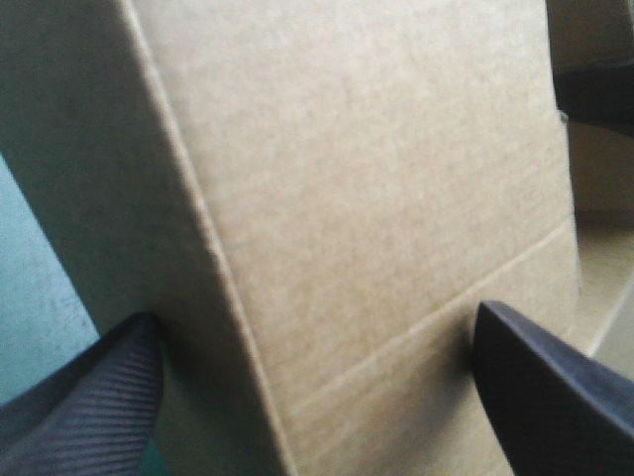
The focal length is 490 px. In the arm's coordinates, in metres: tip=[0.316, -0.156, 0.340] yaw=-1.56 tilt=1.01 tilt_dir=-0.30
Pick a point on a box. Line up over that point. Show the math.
Box: at (376, 178)
Going straight down, the gripper lands at: (319, 342)
Gap right in the picture ≈ -0.004 m
Gap up in the picture ≈ 0.024 m
Picture right, in the arm's axes = (cos(yaw), sin(yaw)) = (cos(-1.56), sin(-1.56)) = (0.011, -1.000)
Picture up, in the arm's axes = (-sin(yaw), cos(yaw)) = (1.000, 0.011)
Move = gap right × picture right + gap up × picture up = -0.004 × (0.011, -1.000) + 0.024 × (1.000, 0.011) = (0.024, 0.004) m
Target = tip + move = (0.316, -0.156) + (0.024, 0.004) = (0.340, -0.152) m
Distance to move = √(0.024² + 0.004²) = 0.024 m
Lined up already (within 0.02 m)? 0.024 ≥ 0.02, so no
